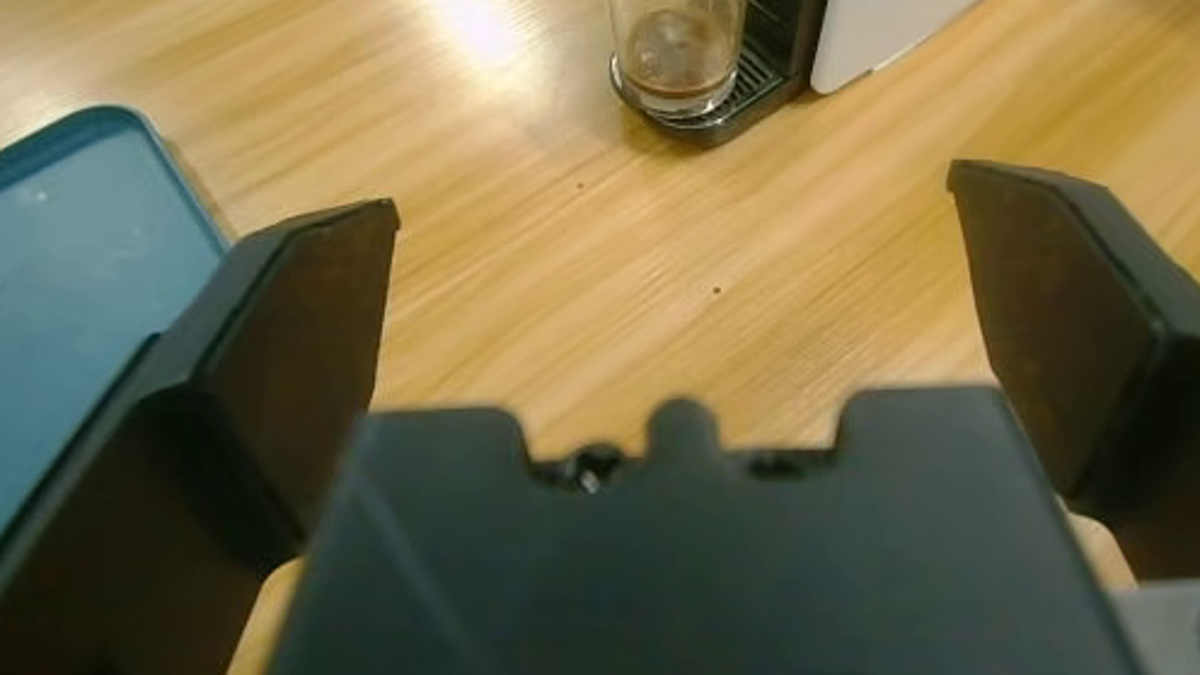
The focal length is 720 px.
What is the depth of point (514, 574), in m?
0.047
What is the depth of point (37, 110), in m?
0.422
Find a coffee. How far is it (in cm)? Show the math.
Position in the image: (678, 66)
Opposite edges: (625, 43), (731, 67)
Apparent size = √((731 − 625)² + (67 − 43)²) = 109 px
Actual size ≈ 5.5 cm
Depth = focal length × actual size ÷ apparent size = 720 × 5.5 ÷ 109 = 36.3 cm
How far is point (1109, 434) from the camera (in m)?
0.080
